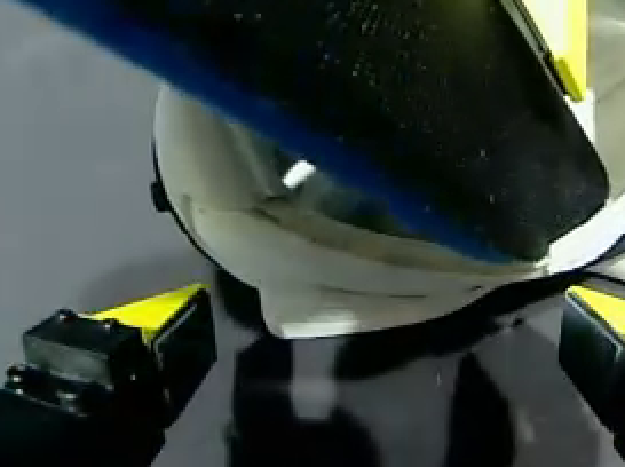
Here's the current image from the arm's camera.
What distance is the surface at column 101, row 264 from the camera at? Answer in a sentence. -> The depth is 20.4 centimetres.
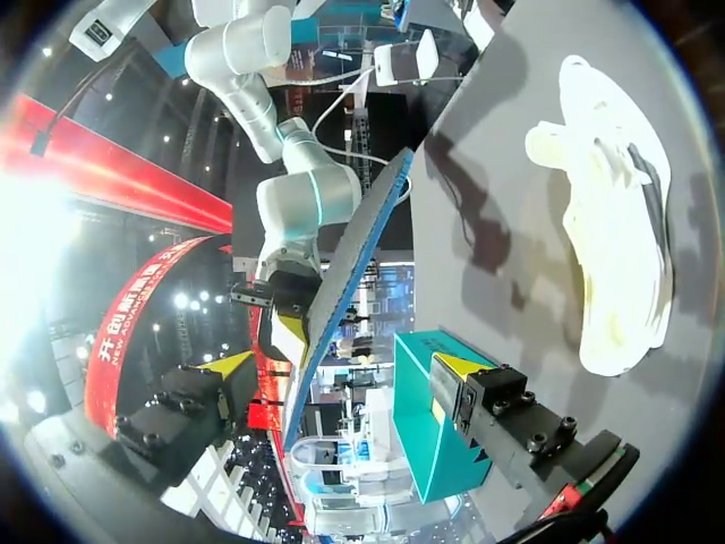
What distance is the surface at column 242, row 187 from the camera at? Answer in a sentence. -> The depth is 231.3 centimetres.
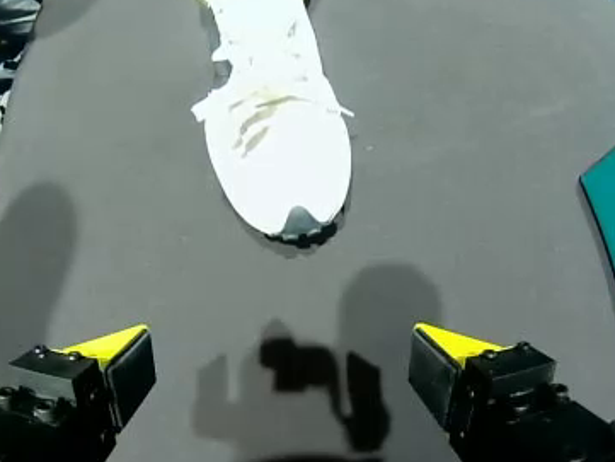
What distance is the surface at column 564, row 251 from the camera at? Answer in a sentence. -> The depth is 25.3 centimetres.
